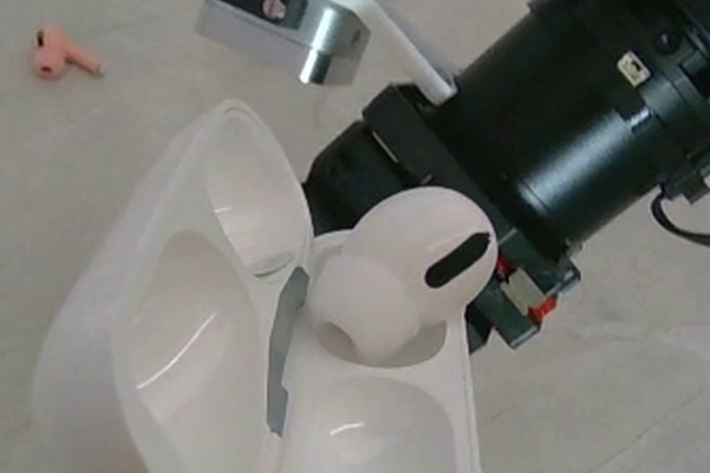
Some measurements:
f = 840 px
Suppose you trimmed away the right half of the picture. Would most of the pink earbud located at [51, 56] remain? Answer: yes
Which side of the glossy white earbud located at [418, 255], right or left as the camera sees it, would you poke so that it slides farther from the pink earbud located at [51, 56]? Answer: left
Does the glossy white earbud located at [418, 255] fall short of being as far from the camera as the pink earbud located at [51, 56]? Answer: yes
